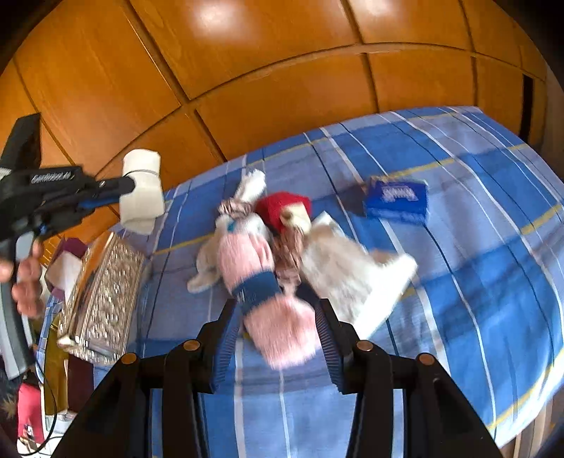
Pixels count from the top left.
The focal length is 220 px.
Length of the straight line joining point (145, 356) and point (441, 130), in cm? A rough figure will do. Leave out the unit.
59

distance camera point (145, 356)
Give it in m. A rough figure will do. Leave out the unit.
0.20

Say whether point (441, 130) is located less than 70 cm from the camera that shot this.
yes

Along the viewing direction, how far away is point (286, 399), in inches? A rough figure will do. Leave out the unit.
6

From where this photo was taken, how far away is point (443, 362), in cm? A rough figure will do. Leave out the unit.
11

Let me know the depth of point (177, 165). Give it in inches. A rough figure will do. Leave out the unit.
18

